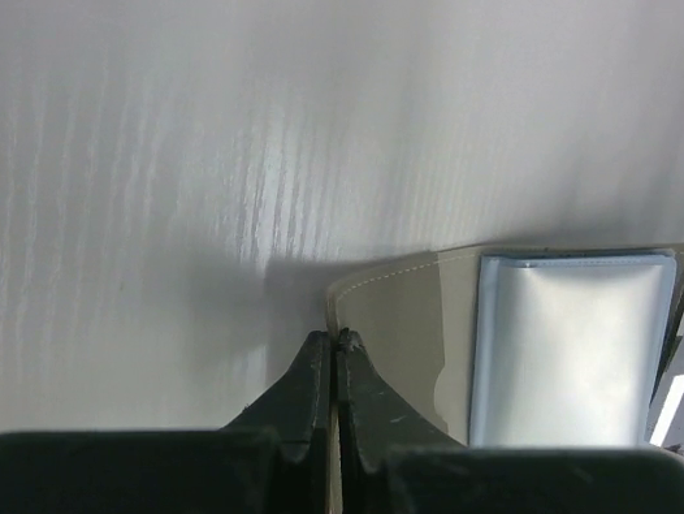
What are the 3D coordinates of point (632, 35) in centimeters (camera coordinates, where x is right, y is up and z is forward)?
(10.8, 8.2, 19.3)

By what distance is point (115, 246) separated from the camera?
0.126 m

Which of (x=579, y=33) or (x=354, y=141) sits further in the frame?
(x=579, y=33)

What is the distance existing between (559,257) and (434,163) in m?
0.054

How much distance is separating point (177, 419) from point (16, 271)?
0.196ft

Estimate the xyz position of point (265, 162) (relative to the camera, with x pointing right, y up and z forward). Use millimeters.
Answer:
(-21, 26, 139)

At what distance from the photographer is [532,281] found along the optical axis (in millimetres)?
171

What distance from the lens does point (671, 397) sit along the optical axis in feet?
0.615

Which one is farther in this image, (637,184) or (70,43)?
(637,184)

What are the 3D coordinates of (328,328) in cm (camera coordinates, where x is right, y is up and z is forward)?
(-0.4, -2.3, 16.2)

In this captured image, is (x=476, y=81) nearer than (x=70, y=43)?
No

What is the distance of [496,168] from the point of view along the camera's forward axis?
17.8 cm

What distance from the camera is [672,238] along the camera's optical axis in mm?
241

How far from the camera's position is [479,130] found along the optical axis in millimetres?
171

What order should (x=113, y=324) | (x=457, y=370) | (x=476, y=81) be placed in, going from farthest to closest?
(x=457, y=370), (x=476, y=81), (x=113, y=324)

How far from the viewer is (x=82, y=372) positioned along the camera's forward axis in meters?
0.129

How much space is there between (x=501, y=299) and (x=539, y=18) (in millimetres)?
94

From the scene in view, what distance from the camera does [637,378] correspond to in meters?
0.181

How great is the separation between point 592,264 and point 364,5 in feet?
0.359

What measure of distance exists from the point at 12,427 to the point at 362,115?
125 millimetres

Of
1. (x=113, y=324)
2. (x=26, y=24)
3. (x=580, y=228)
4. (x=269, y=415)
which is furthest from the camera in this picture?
(x=580, y=228)

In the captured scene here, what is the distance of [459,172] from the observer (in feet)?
0.562

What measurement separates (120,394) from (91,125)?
71 mm
